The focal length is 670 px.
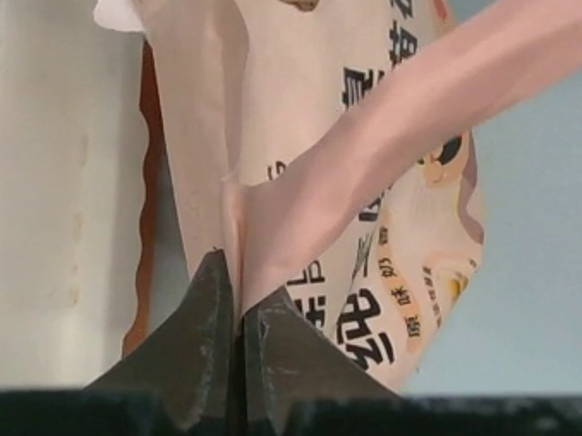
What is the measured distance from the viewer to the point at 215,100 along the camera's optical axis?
0.482 ft

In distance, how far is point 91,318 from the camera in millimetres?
329

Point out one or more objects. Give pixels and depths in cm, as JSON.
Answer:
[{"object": "printed bag", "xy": [294, 47], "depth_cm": 15.8}]

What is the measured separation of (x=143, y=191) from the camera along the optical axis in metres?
0.34

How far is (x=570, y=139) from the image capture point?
36.8 centimetres

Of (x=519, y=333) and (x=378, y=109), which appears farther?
(x=519, y=333)

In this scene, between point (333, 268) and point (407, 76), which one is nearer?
point (407, 76)

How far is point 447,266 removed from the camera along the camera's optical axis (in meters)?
0.24

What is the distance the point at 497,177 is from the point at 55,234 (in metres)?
0.24

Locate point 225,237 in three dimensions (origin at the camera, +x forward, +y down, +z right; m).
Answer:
(0.118, 0.003, -0.012)

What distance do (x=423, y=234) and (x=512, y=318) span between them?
16.8 cm

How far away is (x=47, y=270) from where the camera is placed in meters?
0.32

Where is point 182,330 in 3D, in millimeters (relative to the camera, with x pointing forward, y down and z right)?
(97, 16, -16)

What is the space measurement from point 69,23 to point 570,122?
0.27m

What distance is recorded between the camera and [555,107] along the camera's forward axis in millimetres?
372

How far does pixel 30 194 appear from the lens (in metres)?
0.31

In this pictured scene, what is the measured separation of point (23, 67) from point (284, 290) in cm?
23.7

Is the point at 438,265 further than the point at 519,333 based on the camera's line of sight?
No
